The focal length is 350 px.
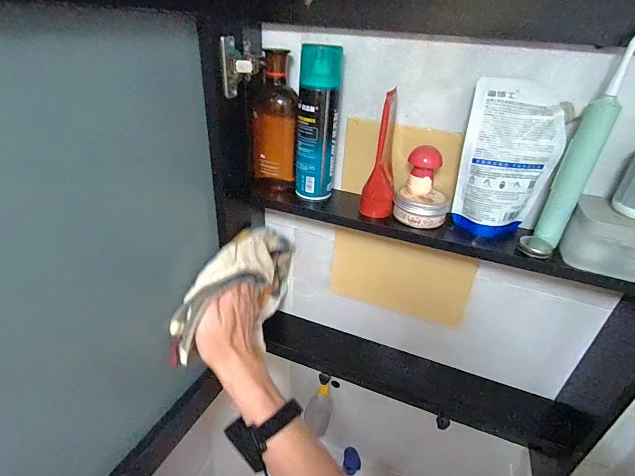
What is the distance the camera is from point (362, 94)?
17.74 inches

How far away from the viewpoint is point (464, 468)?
0.80 metres

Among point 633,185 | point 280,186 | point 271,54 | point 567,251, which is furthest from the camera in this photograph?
point 280,186

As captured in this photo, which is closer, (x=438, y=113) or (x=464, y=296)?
(x=438, y=113)

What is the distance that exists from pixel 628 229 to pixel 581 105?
0.441ft

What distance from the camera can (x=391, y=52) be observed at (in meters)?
0.42

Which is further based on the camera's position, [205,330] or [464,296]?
[464,296]

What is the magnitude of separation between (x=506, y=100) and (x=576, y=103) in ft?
0.22

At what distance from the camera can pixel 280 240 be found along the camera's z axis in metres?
0.53

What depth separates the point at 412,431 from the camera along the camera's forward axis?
2.834ft

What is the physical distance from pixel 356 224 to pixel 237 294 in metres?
0.19

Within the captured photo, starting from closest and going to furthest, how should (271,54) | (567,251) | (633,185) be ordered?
1. (633,185)
2. (567,251)
3. (271,54)

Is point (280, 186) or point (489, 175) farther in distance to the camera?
point (280, 186)

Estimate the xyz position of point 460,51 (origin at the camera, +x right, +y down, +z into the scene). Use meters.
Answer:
(0.160, -0.209, 0.392)

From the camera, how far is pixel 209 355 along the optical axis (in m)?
0.43

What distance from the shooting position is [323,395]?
0.68 metres

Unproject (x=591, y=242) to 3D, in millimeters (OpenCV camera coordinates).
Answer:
(290, 5, 372)

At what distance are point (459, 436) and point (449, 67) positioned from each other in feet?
2.66

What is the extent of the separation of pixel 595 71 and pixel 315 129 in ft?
0.98

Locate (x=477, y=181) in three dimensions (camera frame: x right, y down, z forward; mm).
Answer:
(184, -65, 403)

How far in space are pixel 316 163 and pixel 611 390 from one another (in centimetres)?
46.2

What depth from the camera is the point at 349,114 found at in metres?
0.47

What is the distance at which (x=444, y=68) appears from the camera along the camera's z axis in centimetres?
40.5
